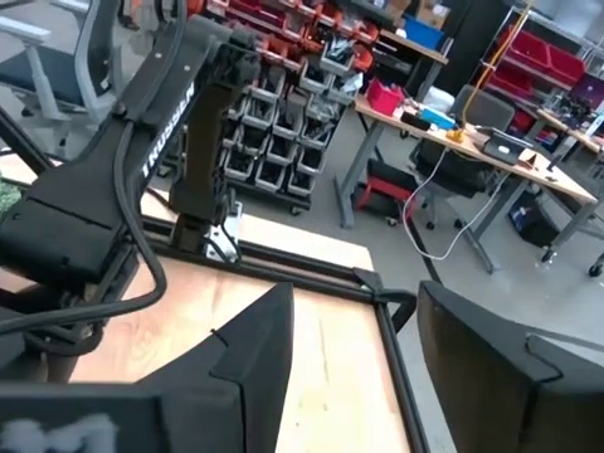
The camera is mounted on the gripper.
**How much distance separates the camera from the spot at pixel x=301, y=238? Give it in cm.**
87 centimeters

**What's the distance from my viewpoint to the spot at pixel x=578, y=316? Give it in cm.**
291 centimeters

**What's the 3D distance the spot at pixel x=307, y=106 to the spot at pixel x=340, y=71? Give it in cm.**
25 centimeters

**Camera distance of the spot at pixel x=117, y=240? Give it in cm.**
26 centimeters

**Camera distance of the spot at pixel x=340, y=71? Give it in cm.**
209 centimeters

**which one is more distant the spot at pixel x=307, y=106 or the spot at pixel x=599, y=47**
the spot at pixel x=599, y=47

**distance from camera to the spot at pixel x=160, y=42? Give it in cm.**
32 centimeters

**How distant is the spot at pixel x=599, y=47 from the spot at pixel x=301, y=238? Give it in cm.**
554 centimeters

